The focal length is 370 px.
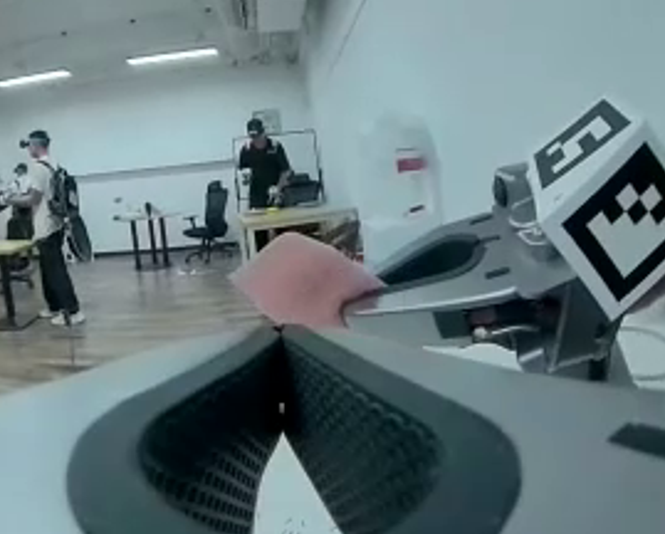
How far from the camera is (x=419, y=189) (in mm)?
1718

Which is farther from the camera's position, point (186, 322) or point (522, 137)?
point (186, 322)

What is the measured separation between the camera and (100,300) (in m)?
3.591

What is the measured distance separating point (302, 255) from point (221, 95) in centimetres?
507.5

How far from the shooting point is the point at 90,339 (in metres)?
2.663

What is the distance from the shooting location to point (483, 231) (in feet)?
0.770

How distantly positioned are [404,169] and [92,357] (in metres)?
2.395

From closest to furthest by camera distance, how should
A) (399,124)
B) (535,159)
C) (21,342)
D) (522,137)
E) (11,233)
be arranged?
(535,159) < (522,137) < (399,124) < (21,342) < (11,233)

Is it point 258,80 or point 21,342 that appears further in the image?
point 258,80

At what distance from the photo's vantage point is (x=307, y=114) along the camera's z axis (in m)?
4.809

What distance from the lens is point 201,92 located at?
14.659 ft

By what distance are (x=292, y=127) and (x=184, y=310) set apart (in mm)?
2883

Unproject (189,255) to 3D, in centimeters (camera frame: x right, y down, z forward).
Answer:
(-204.8, -9.7, 521.8)

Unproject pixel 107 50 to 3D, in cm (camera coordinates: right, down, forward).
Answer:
(-306.0, -281.9, 390.1)

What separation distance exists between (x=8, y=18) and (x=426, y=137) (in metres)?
4.831

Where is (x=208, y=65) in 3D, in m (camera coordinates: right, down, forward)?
(-1.664, -2.701, 4.378)

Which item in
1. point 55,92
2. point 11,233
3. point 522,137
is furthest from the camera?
point 55,92

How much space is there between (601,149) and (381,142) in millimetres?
1585

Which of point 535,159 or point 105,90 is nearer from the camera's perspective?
point 535,159

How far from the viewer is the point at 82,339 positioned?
2645 mm

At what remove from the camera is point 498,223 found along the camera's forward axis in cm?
23.1

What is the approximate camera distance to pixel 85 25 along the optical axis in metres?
3.381

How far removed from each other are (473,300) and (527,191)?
0.237ft
